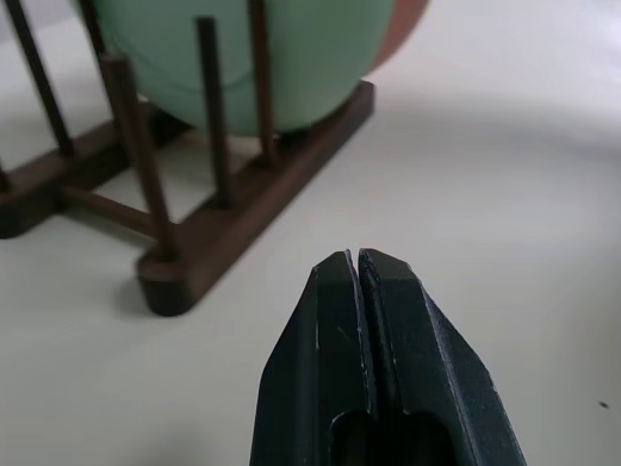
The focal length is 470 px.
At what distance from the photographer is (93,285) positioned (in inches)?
7.90

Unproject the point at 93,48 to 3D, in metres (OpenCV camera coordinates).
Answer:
(-0.116, -0.099, 0.248)

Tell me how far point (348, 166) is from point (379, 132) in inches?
1.80

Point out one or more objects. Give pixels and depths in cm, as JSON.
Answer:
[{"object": "rack", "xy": [229, 225], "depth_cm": 20.6}]

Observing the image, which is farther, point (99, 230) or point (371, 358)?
point (99, 230)

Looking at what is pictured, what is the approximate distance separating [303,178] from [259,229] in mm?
45

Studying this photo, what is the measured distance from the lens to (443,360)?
0.214 ft

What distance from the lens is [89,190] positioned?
0.259m

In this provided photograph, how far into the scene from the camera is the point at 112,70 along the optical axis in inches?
5.78

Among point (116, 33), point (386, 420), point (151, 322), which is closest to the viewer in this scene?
point (386, 420)

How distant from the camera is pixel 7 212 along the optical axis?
22.3 centimetres

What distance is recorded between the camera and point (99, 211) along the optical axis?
229 millimetres

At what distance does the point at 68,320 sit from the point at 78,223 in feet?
0.222

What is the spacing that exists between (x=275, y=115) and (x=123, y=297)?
0.116m

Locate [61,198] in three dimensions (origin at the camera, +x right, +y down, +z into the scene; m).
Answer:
(-0.128, -0.018, 0.241)

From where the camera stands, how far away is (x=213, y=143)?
198mm

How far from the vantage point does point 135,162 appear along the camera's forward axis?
0.164 metres
